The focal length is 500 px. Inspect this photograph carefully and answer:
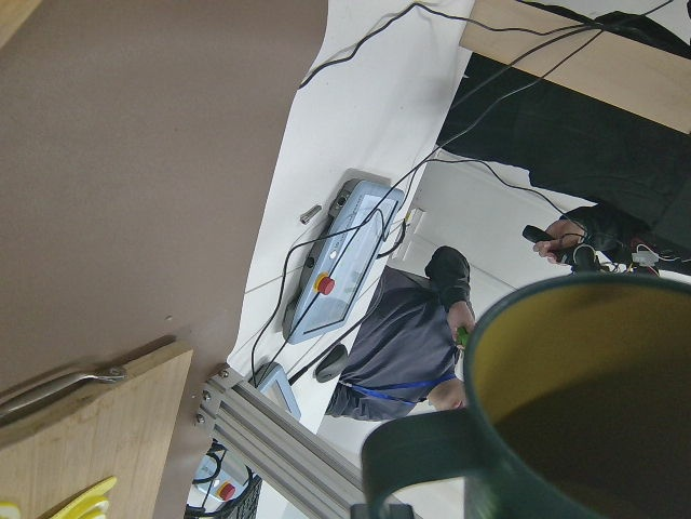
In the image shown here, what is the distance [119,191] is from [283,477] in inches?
11.84

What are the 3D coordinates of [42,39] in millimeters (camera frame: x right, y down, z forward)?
(-128, -94, 211)

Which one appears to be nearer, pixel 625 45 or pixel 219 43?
pixel 219 43

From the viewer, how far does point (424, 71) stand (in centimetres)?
81.9

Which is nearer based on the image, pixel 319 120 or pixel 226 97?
pixel 226 97

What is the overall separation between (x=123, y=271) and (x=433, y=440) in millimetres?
260

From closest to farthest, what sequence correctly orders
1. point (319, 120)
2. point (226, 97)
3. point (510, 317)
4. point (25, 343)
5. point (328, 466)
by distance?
point (510, 317) → point (25, 343) → point (226, 97) → point (328, 466) → point (319, 120)

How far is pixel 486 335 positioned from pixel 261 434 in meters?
0.368

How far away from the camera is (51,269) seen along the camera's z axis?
0.900ft

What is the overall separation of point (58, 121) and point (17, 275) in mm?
84

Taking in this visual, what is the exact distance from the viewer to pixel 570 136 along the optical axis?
3.589 feet

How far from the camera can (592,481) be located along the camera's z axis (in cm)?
17.2

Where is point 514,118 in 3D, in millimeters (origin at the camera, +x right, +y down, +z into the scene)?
(383, -328, 1143)

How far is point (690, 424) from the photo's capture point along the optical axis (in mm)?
149

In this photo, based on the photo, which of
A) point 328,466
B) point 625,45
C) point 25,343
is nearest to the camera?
point 25,343

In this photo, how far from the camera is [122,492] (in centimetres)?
43.1

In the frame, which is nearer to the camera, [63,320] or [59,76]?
[59,76]

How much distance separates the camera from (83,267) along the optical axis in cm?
29.4

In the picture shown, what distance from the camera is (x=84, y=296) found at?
0.305m

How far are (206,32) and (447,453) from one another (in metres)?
0.259

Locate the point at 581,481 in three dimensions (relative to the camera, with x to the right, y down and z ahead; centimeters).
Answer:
(8.2, 7.6, 17.4)

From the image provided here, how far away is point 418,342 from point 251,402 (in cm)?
107.6

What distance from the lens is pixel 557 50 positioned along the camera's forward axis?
803 mm
